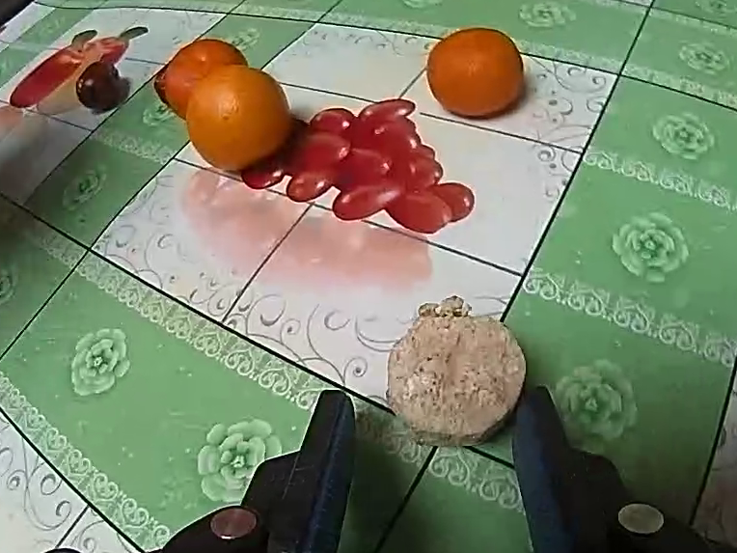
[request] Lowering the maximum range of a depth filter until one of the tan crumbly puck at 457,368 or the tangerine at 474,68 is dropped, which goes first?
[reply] The tangerine.
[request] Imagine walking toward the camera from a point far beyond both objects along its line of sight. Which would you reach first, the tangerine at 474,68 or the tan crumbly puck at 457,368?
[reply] The tangerine.
